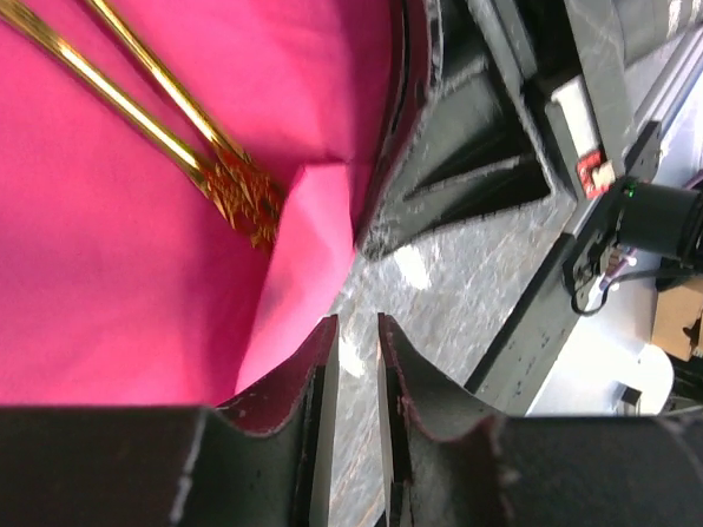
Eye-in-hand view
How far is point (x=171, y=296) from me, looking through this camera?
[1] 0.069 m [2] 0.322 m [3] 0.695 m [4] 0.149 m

4

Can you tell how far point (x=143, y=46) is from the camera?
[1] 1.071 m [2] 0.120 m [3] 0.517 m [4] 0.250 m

2

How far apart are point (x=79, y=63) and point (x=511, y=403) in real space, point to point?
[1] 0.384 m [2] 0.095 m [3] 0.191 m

1

